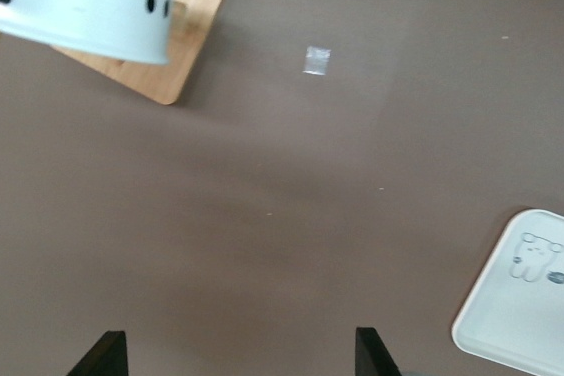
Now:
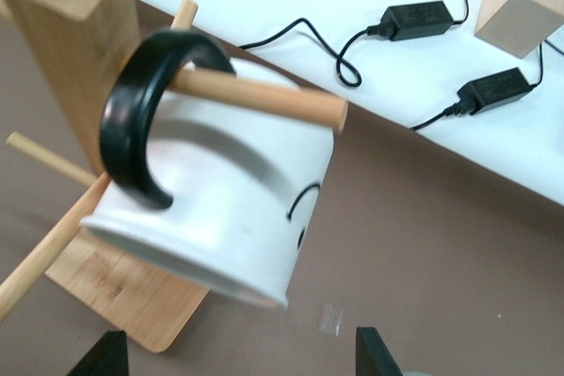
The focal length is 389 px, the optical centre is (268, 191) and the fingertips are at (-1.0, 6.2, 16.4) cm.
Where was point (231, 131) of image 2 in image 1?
out of view
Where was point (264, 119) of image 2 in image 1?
out of view
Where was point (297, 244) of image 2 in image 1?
[148, 9]
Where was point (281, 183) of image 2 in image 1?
out of view
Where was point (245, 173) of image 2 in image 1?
out of view
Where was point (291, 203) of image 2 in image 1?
out of view
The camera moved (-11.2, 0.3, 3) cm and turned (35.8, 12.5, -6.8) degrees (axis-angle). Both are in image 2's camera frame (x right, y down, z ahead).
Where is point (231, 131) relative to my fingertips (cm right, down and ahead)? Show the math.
Same point in image 1: out of view, so can't triangulate
Depth ≈ 14.8 cm
Right of the camera = (x - centre x) × depth / focal length = (231 - 268) × 14.8 / 389 = -1.4 cm
Down from the camera = (y - centre y) × depth / focal length = (131 - 191) × 14.8 / 389 = -2.3 cm
From the fingertips = (right, down, depth) - fingertips = (-1.4, -2.3, 14.8) - (-1.0, 6.2, 16.4) = (-0.4, -8.5, -1.6) cm
Between the fingers? no
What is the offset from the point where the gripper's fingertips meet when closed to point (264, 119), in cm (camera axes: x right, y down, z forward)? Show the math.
Same point in image 1: out of view, so can't triangulate
Depth ≈ 15.4 cm
Right of the camera = (x - centre x) × depth / focal length = (264 - 268) × 15.4 / 389 = -0.2 cm
Down from the camera = (y - centre y) × depth / focal length = (119 - 191) × 15.4 / 389 = -2.9 cm
From the fingertips = (right, down, depth) - fingertips = (-0.2, -2.9, 15.4) - (-1.0, 6.2, 16.4) = (0.8, -9.1, -1.0) cm
Between the fingers? no
